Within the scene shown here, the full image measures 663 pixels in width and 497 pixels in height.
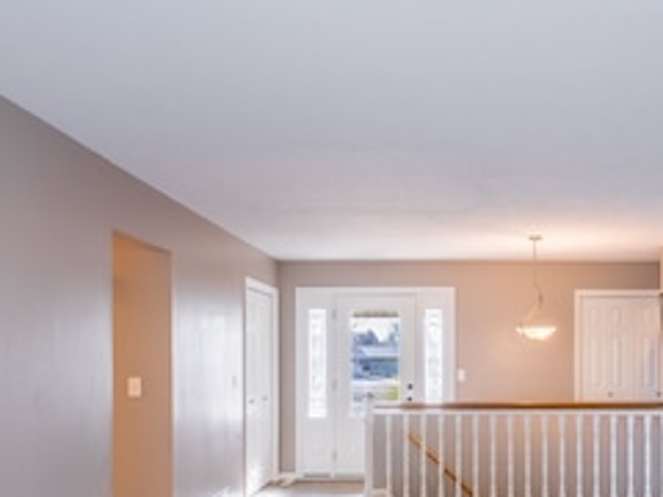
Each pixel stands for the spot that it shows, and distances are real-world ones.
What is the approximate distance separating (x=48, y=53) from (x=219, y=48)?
0.63 meters

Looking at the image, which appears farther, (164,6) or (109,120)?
(109,120)

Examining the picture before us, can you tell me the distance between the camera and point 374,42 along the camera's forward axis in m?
2.89

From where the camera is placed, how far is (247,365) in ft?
24.4

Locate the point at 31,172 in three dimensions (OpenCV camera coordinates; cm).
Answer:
(-128, -30, 392)

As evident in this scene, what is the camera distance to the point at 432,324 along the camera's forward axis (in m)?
8.47

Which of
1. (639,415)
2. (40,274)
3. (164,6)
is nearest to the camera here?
(164,6)

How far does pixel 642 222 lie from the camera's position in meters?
6.01

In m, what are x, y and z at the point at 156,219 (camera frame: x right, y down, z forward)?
(-1.05, -0.14, 5.36)

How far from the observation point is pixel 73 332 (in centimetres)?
419

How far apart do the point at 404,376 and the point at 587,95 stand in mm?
5543

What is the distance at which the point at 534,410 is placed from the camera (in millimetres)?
6278

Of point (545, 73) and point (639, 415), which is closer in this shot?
point (545, 73)

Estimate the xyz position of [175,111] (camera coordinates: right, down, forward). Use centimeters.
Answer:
(-64, -56, 378)

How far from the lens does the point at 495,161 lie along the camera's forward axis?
437cm

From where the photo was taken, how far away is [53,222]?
4089 mm

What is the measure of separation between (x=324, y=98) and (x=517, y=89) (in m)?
0.79

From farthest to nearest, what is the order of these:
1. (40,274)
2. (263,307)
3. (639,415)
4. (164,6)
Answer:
(263,307) > (639,415) > (40,274) > (164,6)

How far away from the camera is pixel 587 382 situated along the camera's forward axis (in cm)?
812

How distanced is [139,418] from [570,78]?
3.62m

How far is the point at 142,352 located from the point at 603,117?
3359 millimetres

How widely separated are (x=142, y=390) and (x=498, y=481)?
3884mm
